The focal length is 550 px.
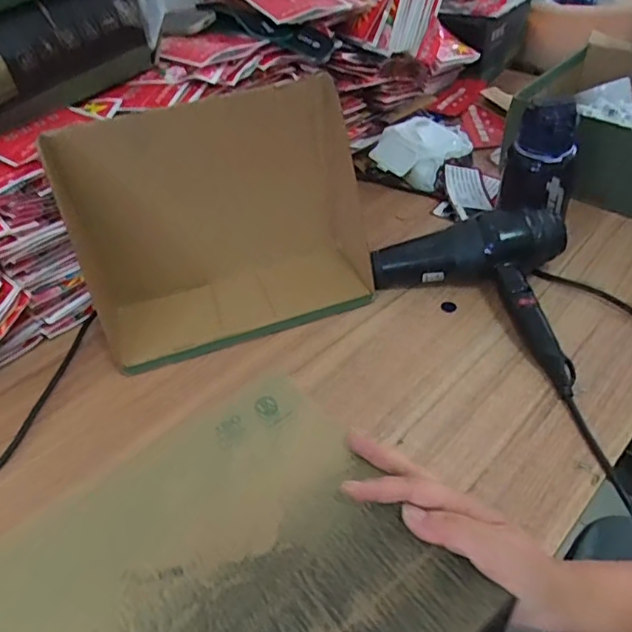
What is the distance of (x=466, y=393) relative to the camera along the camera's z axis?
0.593 metres

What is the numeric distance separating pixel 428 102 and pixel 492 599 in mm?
866

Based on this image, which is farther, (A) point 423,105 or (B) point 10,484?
(A) point 423,105

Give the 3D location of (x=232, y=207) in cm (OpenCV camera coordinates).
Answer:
(-10.4, -13.5, 68.1)

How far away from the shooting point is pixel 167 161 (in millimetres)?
625

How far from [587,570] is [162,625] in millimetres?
269

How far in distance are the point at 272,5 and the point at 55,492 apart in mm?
705

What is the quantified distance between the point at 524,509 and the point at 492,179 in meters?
0.570

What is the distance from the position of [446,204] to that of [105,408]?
56.6 centimetres

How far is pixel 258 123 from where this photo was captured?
634 mm

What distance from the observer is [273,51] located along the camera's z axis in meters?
0.770

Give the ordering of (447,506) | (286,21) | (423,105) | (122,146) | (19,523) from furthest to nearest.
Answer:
(423,105) → (286,21) → (122,146) → (19,523) → (447,506)

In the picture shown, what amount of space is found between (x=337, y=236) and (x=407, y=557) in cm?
47.2

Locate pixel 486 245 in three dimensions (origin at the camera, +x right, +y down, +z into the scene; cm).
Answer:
(21.0, -8.7, 67.5)

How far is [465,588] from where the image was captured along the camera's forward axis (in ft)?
1.089

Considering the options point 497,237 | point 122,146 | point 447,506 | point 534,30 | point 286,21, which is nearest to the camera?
point 447,506

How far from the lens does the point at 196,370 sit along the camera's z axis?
2.054 feet

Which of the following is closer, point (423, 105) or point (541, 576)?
point (541, 576)

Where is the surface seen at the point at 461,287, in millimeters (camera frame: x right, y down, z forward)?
(186, -36, 701)

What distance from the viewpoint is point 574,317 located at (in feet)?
2.160

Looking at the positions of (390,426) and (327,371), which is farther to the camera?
(327,371)

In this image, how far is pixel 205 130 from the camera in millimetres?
621

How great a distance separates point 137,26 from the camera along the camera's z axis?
688 mm
